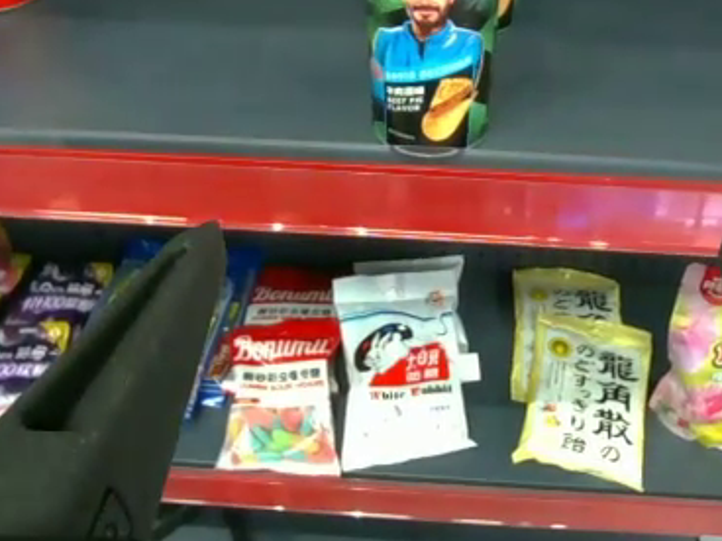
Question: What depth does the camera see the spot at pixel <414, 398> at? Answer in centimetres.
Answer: 69.3

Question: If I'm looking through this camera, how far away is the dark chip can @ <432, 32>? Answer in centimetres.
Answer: 29.5

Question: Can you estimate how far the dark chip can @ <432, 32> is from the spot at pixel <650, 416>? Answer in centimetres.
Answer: 55.5

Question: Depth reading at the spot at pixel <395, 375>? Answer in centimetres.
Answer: 70.5

